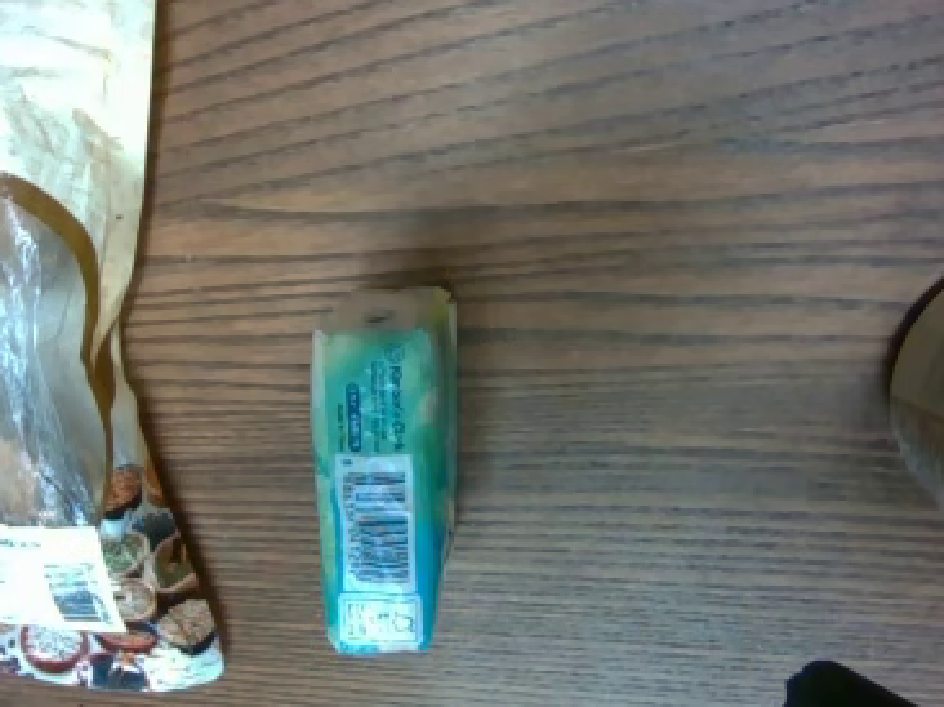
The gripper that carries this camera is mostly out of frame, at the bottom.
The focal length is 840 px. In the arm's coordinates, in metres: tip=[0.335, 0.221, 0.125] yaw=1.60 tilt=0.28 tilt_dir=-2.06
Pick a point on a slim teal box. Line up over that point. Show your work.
Slim teal box: at (385, 476)
Going straight down, the gripper lands at: (508, 386)
Error right in the picture ~ -0.019 m
Error up in the picture ~ -0.006 m
Picture right, in the arm's axes = (cos(yaw), sin(yaw)) = (cos(1.60), sin(1.60)) = (-0.029, 1.000)
Picture up, in the arm's axes = (-sin(yaw), cos(yaw)) = (-1.000, -0.029)
Move = error right * picture right + error up * picture up = -0.019 * (-0.029, 1.000) + (-0.006) * (-1.000, -0.029) = (0.007, -0.019) m
New position = tip + move = (0.335, 0.221) + (0.007, -0.019) = (0.342, 0.202) m
Length of the move = sqrt(0.007**2 + (-0.019)**2) = 0.02025 m
Lined up before the move (within 0.02 m)? 0.02025 >= 0.02, so no
